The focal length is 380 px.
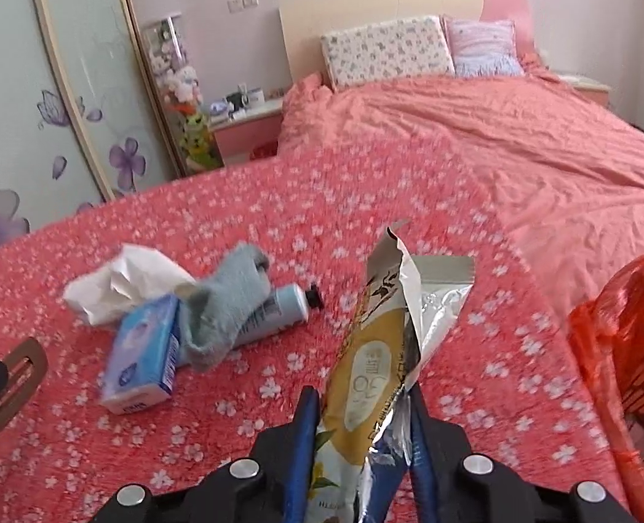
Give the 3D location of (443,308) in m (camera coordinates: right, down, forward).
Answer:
(0.042, 0.016, 0.127)

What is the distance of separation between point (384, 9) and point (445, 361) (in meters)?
2.174

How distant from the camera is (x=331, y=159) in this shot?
16.94 inches

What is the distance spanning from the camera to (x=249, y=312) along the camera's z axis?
19.2cm

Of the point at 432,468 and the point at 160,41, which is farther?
the point at 160,41

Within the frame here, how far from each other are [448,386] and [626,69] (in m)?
3.121

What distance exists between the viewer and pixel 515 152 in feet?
3.215

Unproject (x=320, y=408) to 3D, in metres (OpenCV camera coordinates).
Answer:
(-0.001, 0.042, 0.104)

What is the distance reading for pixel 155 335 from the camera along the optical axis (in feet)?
0.686

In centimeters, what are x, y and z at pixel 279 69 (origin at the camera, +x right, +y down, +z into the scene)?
(-27.3, -114.4, 205.3)

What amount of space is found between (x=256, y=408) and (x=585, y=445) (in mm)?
166

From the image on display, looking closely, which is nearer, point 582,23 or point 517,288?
point 517,288

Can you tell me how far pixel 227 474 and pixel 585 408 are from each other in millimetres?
167

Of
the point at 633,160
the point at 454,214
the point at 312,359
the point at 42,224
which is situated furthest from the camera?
the point at 42,224

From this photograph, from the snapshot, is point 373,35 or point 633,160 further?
point 373,35

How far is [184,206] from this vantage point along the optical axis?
41.4 centimetres

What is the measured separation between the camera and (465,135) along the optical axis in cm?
112.4

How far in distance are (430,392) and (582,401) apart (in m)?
0.080

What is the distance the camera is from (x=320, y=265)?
0.272 metres

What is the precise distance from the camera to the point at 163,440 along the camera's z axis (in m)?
0.180

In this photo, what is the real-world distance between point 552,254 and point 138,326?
63.3 centimetres

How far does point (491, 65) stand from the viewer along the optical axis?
1.719 m

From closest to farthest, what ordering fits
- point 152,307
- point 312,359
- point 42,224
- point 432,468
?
1. point 432,468
2. point 312,359
3. point 152,307
4. point 42,224
